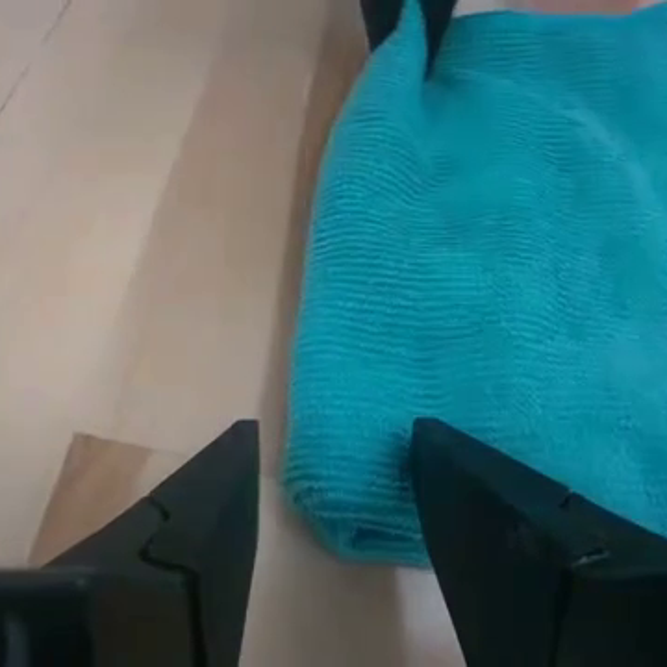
The along-axis distance from the fingertips to the teal towel at (586, 276) works out to 4.0cm.
Centering the claw on the teal towel at (586, 276) means moving it 6.1cm right and 2.0cm up.
